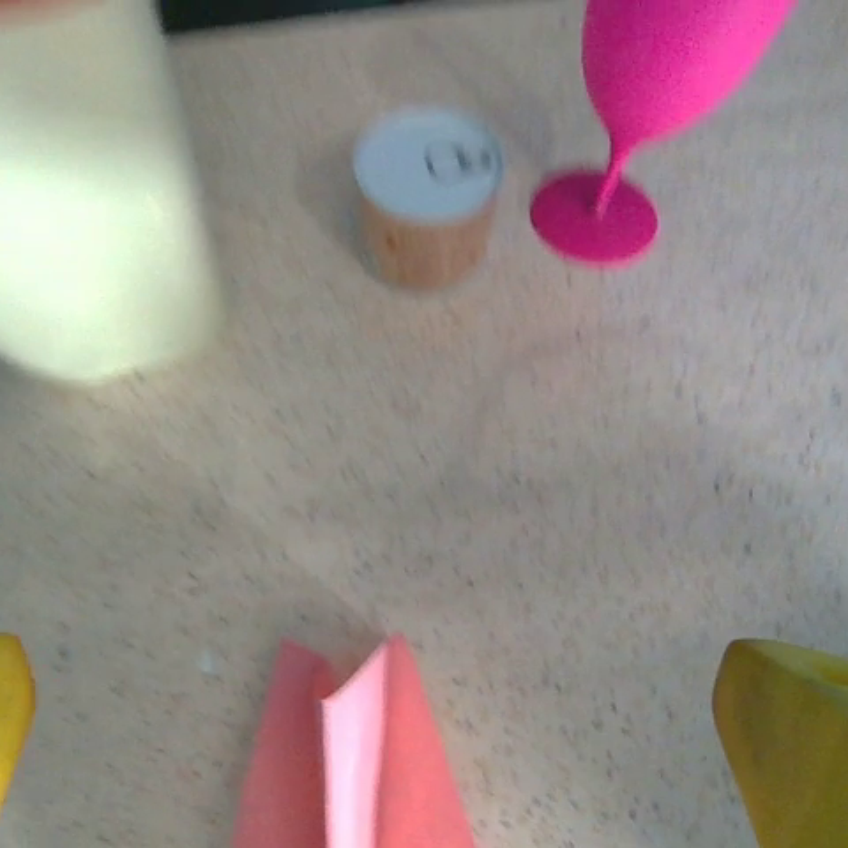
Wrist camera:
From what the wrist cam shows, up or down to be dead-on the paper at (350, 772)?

Down.

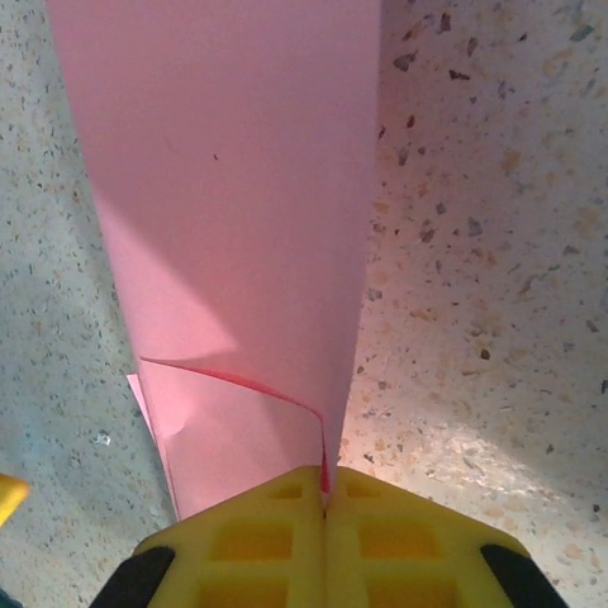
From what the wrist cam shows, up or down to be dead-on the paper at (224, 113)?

Up.

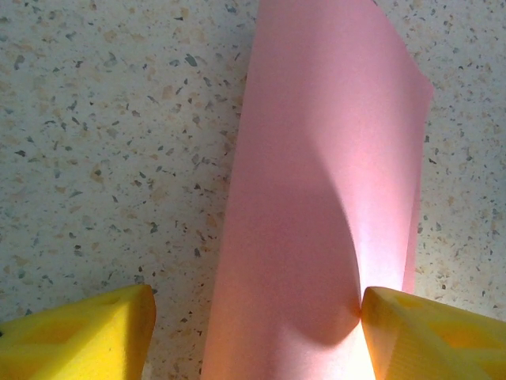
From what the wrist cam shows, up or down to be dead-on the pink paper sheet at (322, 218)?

Up.

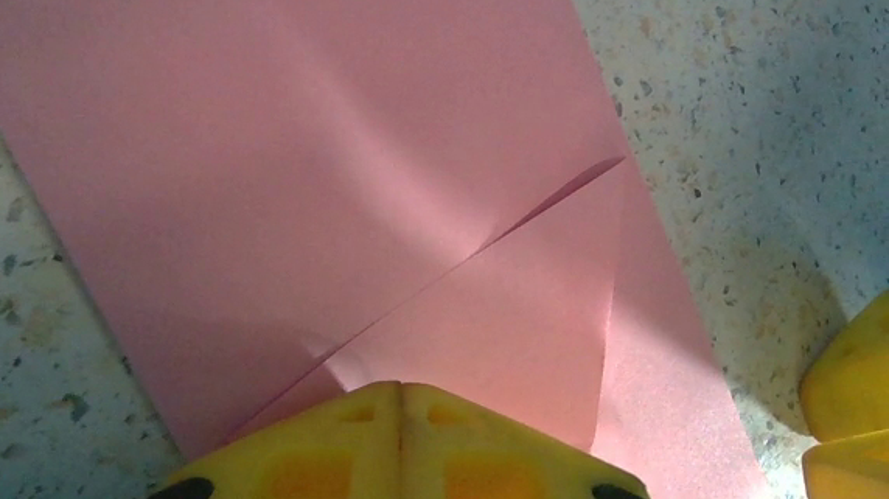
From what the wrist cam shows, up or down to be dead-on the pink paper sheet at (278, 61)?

Up.

